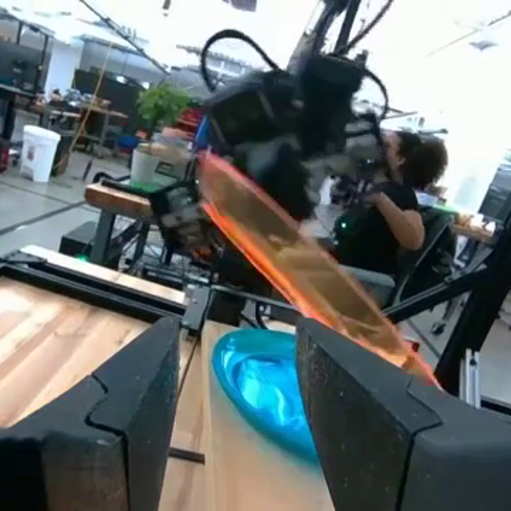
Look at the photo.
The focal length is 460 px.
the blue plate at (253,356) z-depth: 35.4 cm
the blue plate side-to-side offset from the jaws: 2.9 cm to the right
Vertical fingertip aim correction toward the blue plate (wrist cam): down
